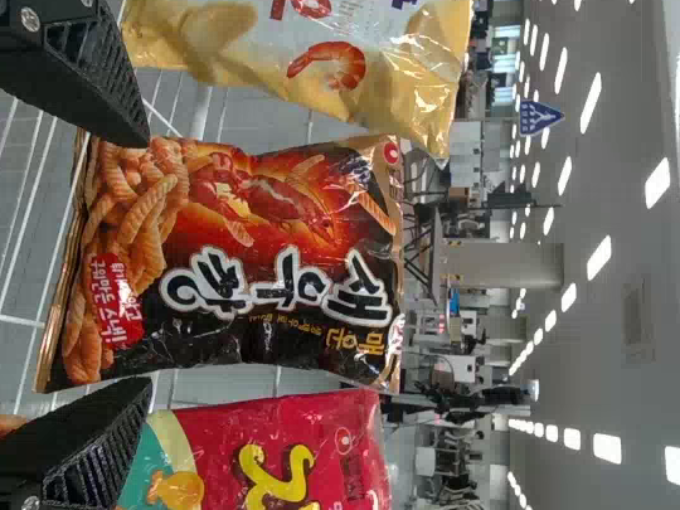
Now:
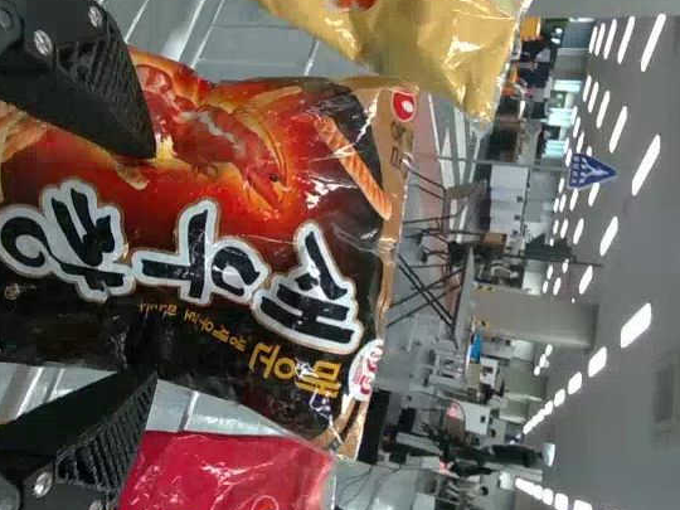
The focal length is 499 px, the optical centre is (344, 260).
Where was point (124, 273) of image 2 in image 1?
[246, 299]
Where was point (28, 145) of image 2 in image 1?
[173, 228]
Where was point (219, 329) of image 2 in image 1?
[302, 324]
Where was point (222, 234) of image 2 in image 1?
[302, 266]
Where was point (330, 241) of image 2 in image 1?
[365, 257]
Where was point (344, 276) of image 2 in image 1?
[376, 278]
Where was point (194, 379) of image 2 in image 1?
[288, 359]
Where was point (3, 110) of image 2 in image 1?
[146, 207]
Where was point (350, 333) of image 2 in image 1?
[385, 312]
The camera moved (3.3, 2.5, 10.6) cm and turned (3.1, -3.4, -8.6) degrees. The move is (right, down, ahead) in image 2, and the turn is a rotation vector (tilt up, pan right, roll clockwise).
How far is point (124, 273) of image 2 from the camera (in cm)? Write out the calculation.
Match in image 1: (246, 299)
Lens distortion: small
Without the rotation = (246, 299) rotated by (-3.1, 3.4, 8.6) degrees = (269, 313)
Parallax in x = 269 - 124 = 145 px
Pixels from centre = 269 - 344 = -75 px
Depth = (focal length · move right - pixels from centre · move ahead) / parallax = (499 · 3.3 - (-75) · 10.6) / 145 = (1646.7 - (-795)) / 145 = 2441.7 / 145 = 16.8 cm
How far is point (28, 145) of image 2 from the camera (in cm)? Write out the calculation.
Match in image 1: (173, 228)
Lens distortion: small
Without the rotation = (173, 228) rotated by (-3.1, 3.4, 8.6) degrees = (210, 233)
Parallax in x = 210 - 28 = 182 px
Pixels from centre = 210 - 344 = -134 px
Depth = (focal length · move right - pixels from centre · move ahead) / parallax = (499 · 3.3 - (-134) · 10.6) / 182 = (1646.7 - (-1420.4)) / 182 = 3067.1 / 182 = 16.9 cm
